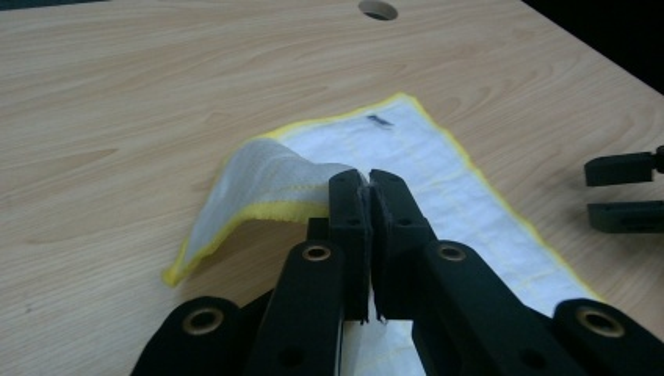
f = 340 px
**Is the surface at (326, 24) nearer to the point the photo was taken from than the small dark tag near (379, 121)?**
no

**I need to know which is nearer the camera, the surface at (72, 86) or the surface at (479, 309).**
The surface at (479, 309) is closer.

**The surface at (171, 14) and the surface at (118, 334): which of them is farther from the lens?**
The surface at (171, 14) is farther.

